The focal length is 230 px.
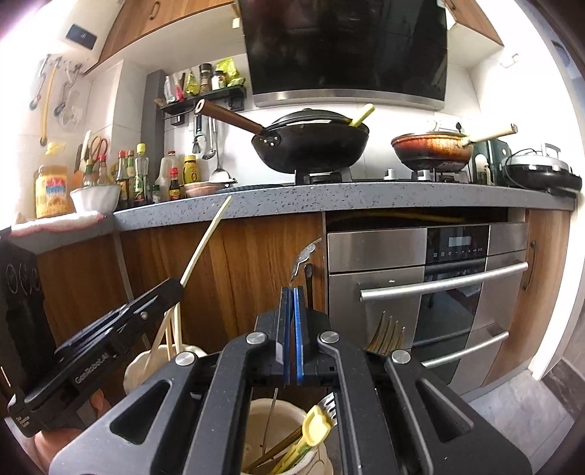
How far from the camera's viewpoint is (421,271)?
393 millimetres

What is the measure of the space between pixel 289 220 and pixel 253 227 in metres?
0.065

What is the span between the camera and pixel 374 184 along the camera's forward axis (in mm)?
343

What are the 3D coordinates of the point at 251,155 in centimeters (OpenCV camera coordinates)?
(-16.8, -36.4, 92.0)

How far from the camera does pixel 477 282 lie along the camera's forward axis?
343 millimetres

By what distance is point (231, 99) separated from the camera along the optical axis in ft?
2.739

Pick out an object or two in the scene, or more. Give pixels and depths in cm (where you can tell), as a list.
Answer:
- chopstick (208, 234)
- black wok (311, 143): 51.9 cm
- yellow utensil (316, 424): 10.3 cm
- brown pan (431, 150): 54.3 cm
- thin metal spoon (305, 256)
- steel oven (428, 292)

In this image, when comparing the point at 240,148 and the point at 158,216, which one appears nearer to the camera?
the point at 158,216

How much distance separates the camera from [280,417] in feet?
0.459

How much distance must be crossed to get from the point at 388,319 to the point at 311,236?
24.0 centimetres

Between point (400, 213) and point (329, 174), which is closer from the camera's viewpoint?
point (400, 213)

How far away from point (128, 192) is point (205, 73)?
610mm

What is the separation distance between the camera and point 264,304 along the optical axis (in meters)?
0.426

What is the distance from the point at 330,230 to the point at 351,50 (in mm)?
801

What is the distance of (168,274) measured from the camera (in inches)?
16.94

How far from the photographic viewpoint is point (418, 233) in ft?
1.245

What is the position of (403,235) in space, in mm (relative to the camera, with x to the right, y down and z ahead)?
(212, -7, 383)

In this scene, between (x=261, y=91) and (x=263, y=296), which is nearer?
(x=263, y=296)
